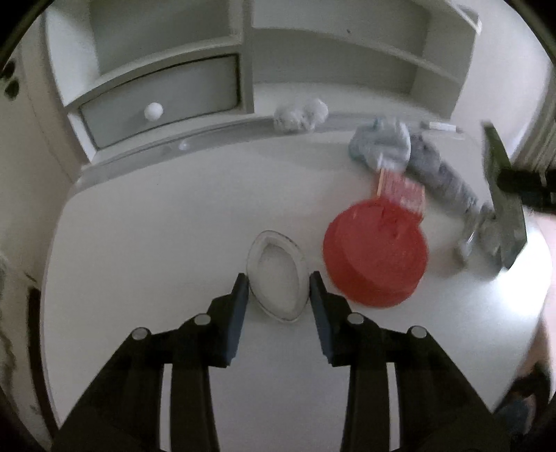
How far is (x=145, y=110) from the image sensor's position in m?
0.198

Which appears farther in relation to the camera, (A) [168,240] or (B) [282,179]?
(B) [282,179]

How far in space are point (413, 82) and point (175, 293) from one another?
68.2cm

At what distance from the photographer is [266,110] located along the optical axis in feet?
0.868

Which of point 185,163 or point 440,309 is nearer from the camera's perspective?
point 440,309

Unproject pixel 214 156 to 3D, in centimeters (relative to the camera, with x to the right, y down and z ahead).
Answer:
(-6.7, -7.4, 20.5)

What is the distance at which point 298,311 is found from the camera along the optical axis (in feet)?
0.400

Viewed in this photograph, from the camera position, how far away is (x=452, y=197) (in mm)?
170

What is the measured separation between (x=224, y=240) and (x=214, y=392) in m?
0.105

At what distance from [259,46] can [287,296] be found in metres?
0.399

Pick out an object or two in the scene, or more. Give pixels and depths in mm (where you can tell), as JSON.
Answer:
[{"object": "clear oval lid", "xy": [278, 275]}, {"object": "tabletop", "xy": [156, 225], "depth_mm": 156}]

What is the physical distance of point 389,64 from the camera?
34.6 cm

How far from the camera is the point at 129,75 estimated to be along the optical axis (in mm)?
150

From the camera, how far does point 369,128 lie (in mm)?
181

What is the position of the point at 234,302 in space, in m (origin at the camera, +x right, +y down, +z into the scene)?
(-0.021, 0.034, 0.093)

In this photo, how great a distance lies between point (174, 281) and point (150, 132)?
0.737 feet

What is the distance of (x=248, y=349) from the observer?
0.111 m

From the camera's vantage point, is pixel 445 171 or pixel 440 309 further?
pixel 445 171
